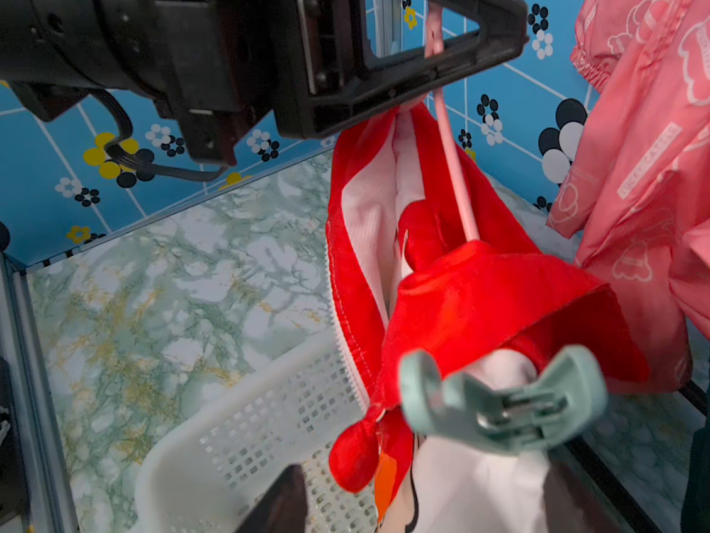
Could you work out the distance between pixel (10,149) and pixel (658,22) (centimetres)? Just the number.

77.1

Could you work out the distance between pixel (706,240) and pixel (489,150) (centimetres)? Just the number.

63.9

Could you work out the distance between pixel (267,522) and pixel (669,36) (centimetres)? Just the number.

31.1

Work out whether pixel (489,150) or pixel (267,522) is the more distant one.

pixel (489,150)

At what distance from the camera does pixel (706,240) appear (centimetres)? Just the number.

14.0

